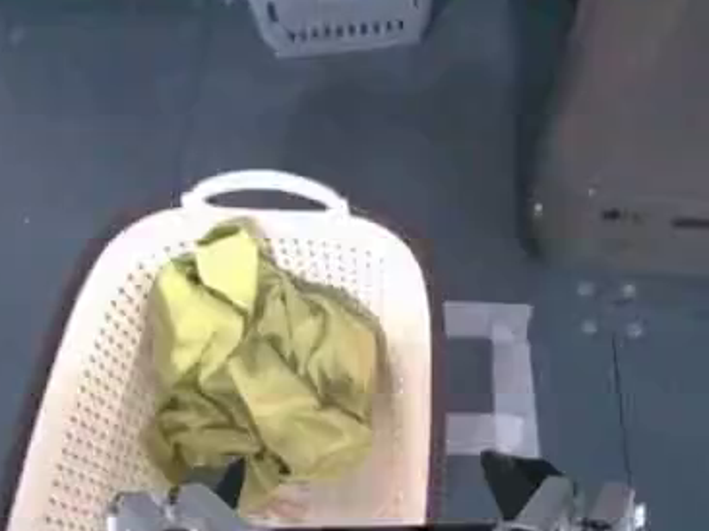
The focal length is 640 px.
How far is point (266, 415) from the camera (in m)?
0.557
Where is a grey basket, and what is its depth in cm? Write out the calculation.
Position in the image: (330, 4)
Edges: (250, 7), (431, 7)
Apparent size = 431 - 250 = 181 px
Actual size ≈ 22.2 cm
Depth = focal length × actual size / apparent size = 640 × 22.2 / 181 = 78.5 cm
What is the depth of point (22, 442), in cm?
42.8
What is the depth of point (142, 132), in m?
0.811
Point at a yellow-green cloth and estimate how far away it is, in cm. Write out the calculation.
Position in the image: (266, 342)
Edges: (259, 505), (267, 249)
Apparent size = √((267 - 259)² + (505 - 249)²) = 256 px
Actual size ≈ 23.1 cm
Depth = focal length × actual size / apparent size = 640 × 23.1 / 256 = 57.8 cm
